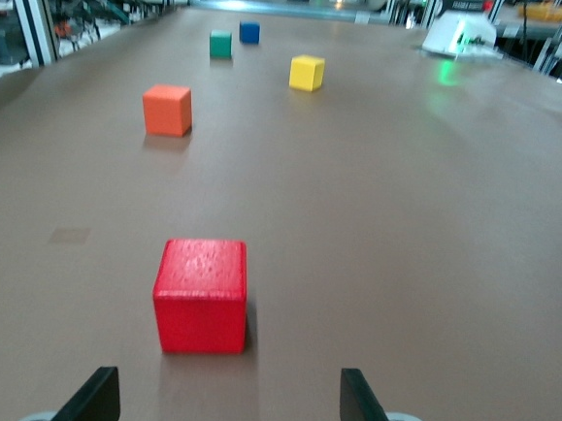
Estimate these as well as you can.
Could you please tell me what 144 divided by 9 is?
144 divided by 9 is 16.
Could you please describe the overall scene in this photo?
Several coloured blocks are spread out across a broad, smooth brownish-grey surface. Two dark gripper fingertips show at the bottom edge, and a white device with a green glow stands toward the upper right. Other equipment is partly visible in the background.
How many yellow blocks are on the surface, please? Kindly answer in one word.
One
What about the red block at (200, 297), within 100 millimeters of the jaw tips?
yes
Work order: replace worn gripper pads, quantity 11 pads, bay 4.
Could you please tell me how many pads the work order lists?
The work order lists 11 pads.
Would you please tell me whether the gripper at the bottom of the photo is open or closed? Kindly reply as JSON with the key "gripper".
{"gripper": "open"}
